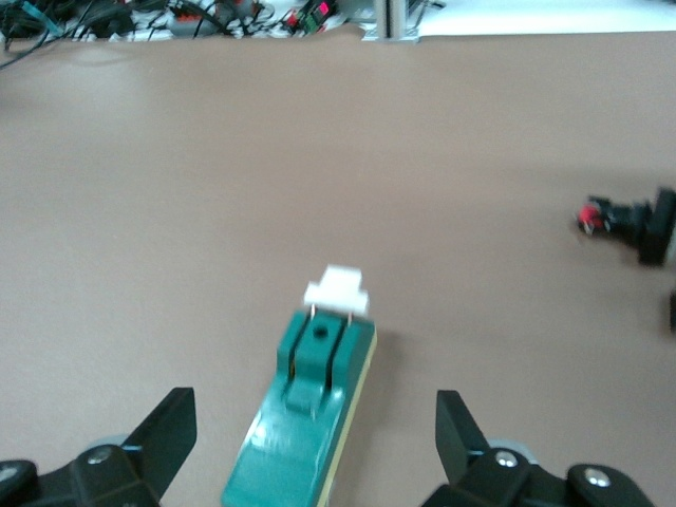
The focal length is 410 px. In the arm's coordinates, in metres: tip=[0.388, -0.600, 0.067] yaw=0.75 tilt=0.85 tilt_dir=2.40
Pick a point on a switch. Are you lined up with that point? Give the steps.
Switch: at (306, 429)
Spot straight below the gripper: (330, 450)
Offset right in the picture: about -0.011 m
Offset up in the picture: about 0.010 m
Picture right, in the arm's axes = (cos(yaw), sin(yaw)) = (cos(0.75), sin(0.75)) = (0.732, 0.682)
Picture up, in the arm's axes = (-sin(yaw), cos(yaw)) = (-0.682, 0.732)
Move = offset right * picture right + offset up * picture up = -0.011 * (0.732, 0.682) + 0.010 * (-0.682, 0.732) = (-0.015, 0.000) m
Goal = tip + move = (0.388, -0.600) + (-0.015, 0.000) = (0.373, -0.600) m
Distance to move = sqrt((-0.015)^2 + 0.000^2) = 0.015 m
Lined up (within 0.02 m)? 0.015 < 0.02, so yes
